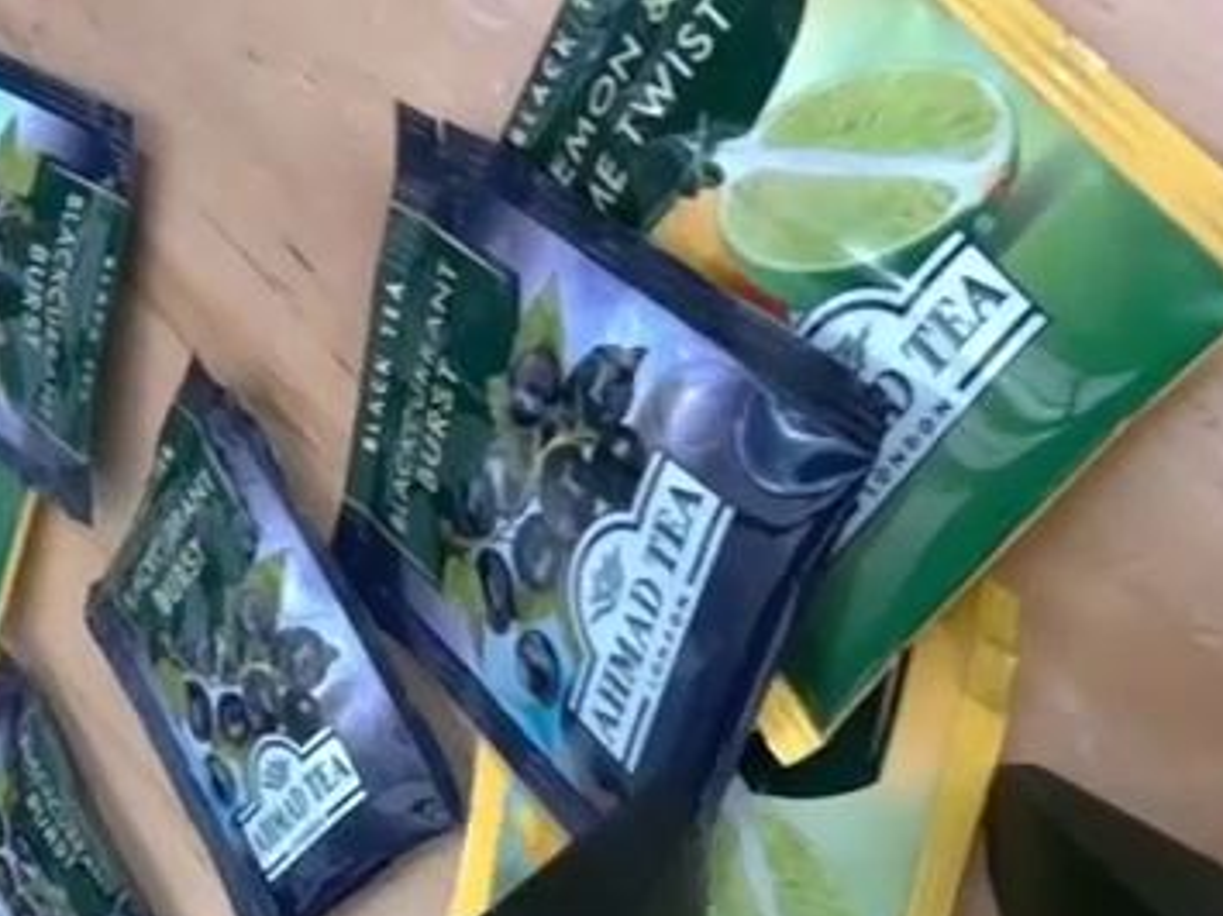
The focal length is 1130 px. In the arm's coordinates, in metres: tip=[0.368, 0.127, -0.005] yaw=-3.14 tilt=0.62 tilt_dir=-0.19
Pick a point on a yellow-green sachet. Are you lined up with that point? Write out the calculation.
Yellow-green sachet: pixel (831, 907)
Where the gripper would land if lowered vertically: (870, 812)
Error right in the image: about -0.001 m
Error up in the image: about -0.009 m
Image right, in the arm's axes = (cos(yaw), sin(yaw)) = (cos(-3.14), sin(-3.14)) = (-1.000, -0.002)
Image up, in the arm's axes = (-sin(yaw), cos(yaw)) = (0.002, -1.000)
Move = error right * image right + error up * image up = -0.001 * (-1.000, -0.002) + (-0.009) * (0.002, -1.000) = (0.001, 0.009) m
New position = tip + move = (0.368, 0.127) + (0.001, 0.009) = (0.369, 0.136) m
Length of the move = sqrt(0.001^2 + 0.009^2) = 0.009 m
Lined up (within 0.02 m)? 0.009 < 0.02, so yes
